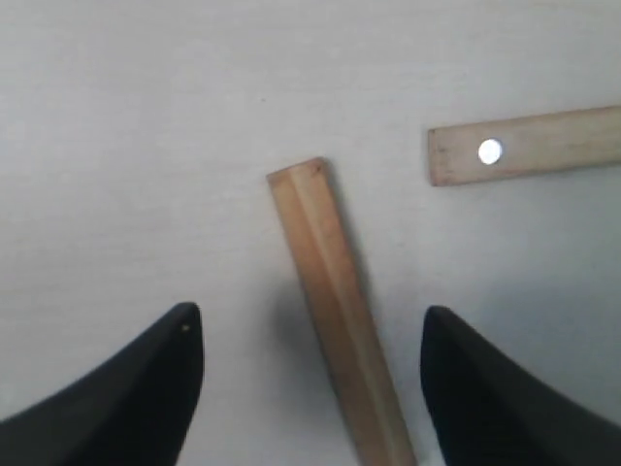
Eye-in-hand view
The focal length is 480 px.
Question: Guess how far the point at 471,156 is from the lens. Answer in mm.
Answer: roughly 154 millimetres

Question: How much distance separates the camera from the point at 451,135 in mm?
Answer: roughly 154 millimetres

Question: Depth to the point at 213,21, please. Answer in mm.
Answer: roughly 146 millimetres

Question: What depth would a depth sensor at the camera report for the point at 48,105 in mm?
Answer: roughly 145 millimetres

Question: In this picture, how far from the camera is the point at 52,263 in mm?
Answer: roughly 151 millimetres

Question: I want to know how far the point at 280,432 is from the camera. Answer in mm.
Answer: roughly 163 millimetres

